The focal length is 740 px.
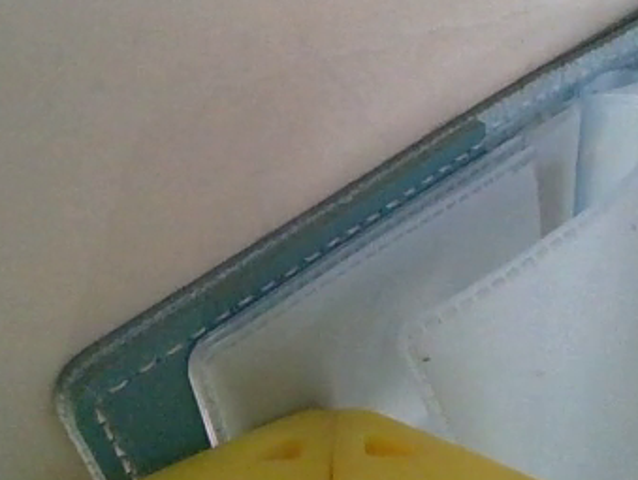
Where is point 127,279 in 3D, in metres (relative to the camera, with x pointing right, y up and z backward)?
(-0.018, -0.004, -0.069)

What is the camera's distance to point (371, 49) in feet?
0.250

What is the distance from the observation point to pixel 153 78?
6.1 centimetres

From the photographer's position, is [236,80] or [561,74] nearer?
[236,80]

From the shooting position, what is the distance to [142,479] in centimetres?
7.7

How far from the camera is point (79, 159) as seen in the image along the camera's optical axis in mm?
60

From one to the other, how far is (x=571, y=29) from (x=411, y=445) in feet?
0.194

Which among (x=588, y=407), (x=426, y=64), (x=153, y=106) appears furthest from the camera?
(x=588, y=407)

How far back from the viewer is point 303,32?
0.228ft

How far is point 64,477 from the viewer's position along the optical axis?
76 millimetres

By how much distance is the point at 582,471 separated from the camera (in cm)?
12.1

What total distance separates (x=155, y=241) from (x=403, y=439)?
36mm

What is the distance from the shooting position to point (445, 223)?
9.1 cm

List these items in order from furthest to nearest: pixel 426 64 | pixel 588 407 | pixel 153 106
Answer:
pixel 588 407
pixel 426 64
pixel 153 106

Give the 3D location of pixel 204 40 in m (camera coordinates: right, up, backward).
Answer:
(-0.010, 0.017, -0.063)

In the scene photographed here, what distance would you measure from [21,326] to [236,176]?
0.024 meters

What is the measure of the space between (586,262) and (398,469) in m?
0.039

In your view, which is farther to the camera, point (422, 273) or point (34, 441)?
point (422, 273)

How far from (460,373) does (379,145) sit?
29 mm

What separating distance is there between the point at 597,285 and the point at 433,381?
0.094 ft

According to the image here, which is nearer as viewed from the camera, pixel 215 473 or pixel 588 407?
pixel 215 473

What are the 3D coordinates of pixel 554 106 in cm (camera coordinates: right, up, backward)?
(3.2, 1.8, -10.0)

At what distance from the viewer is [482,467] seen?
77 millimetres
